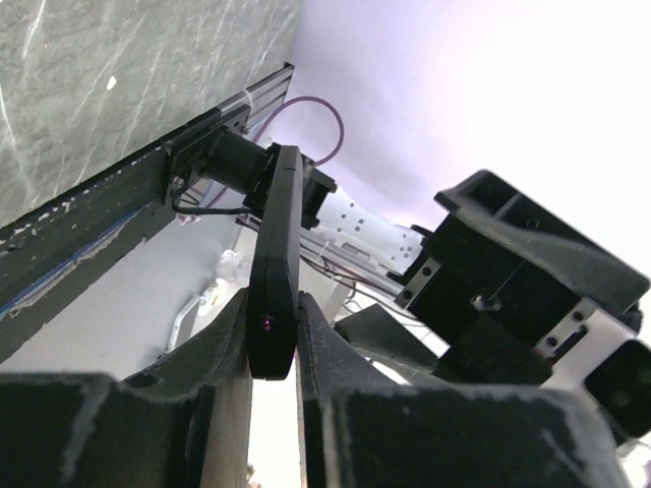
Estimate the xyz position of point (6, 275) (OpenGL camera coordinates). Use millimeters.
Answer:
(-216, -21, -280)

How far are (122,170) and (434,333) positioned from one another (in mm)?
282

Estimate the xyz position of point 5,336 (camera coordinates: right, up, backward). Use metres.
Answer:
(-0.235, -0.068, -0.303)

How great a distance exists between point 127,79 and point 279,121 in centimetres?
49.6

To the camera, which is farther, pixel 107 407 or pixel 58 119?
pixel 58 119

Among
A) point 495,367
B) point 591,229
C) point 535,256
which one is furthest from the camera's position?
point 591,229

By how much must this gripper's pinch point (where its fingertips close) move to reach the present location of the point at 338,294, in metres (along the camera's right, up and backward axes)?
(0.042, -0.091, -0.810)

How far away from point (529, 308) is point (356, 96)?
0.55 m

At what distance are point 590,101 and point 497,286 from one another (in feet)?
1.72

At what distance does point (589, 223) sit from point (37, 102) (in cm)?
78.2

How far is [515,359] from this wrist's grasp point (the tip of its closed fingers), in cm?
17.1

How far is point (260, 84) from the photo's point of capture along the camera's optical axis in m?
0.63

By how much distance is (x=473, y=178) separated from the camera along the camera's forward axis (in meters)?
0.24

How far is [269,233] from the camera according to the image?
0.14 m

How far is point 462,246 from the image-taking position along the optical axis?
0.882ft

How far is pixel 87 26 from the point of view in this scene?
0.818ft

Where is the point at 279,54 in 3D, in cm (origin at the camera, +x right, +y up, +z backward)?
(-6.8, 27.7, -63.8)

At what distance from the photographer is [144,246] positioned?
484 mm

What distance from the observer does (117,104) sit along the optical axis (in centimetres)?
31.5

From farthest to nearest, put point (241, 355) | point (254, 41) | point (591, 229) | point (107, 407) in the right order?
point (591, 229)
point (254, 41)
point (241, 355)
point (107, 407)

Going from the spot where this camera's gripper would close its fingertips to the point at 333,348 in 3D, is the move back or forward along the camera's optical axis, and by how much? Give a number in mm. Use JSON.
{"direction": "back", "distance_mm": 56}

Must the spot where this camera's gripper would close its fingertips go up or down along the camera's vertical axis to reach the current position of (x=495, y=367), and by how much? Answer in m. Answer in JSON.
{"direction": "down", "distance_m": 0.053}

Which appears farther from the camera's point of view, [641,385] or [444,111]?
[444,111]

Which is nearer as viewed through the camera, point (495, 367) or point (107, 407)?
point (107, 407)

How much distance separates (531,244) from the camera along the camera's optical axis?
21.3cm

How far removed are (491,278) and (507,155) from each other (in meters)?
0.51

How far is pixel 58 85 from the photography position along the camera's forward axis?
0.25 meters
